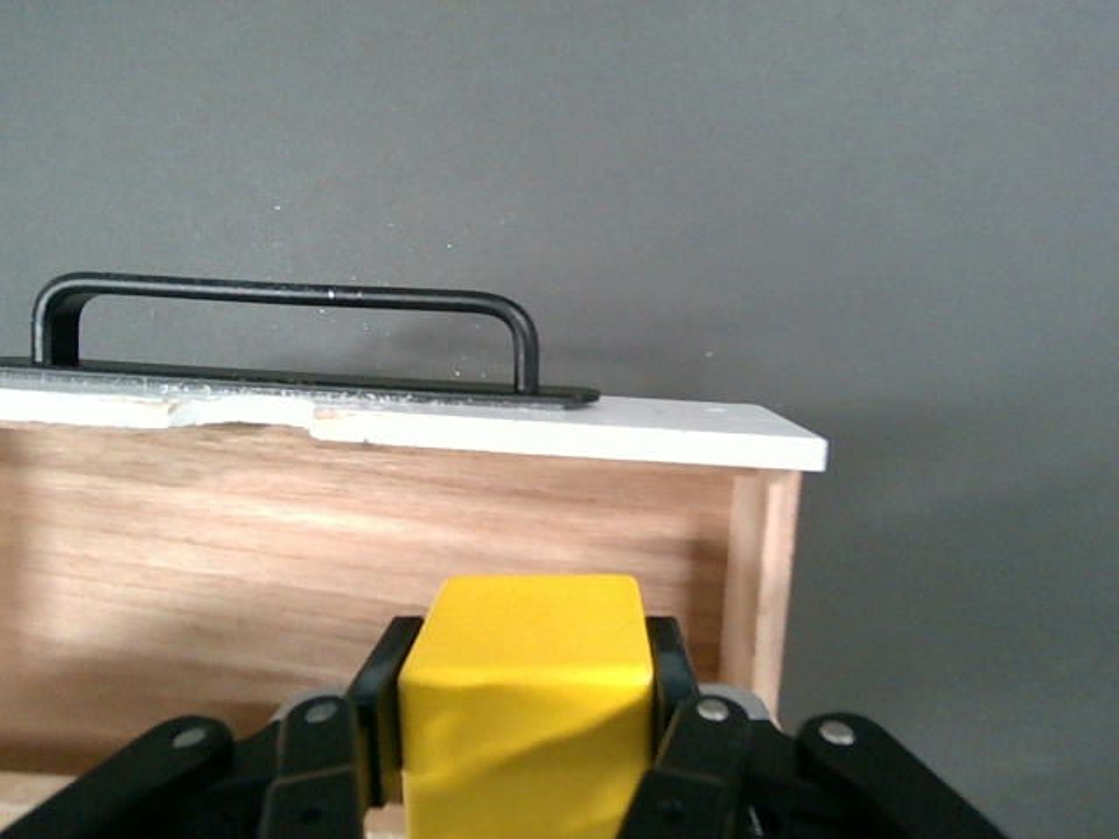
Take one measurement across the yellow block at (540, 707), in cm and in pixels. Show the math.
True size ≈ 4.6 cm
Endpoints: (401, 707), (651, 707)
Size in the image = 651 - 401 = 250 px
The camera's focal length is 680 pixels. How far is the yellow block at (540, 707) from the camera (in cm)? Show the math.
Distance = focal length * true size / size in the image = 680 * 4.6 / 250 = 12.5 cm
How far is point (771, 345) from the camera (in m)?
0.36
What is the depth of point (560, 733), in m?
0.12
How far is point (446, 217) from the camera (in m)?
0.36
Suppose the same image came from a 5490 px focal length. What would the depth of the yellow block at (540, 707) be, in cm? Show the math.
Distance = focal length * true size / size in the image = 5490 * 4.6 / 250 = 101.0 cm
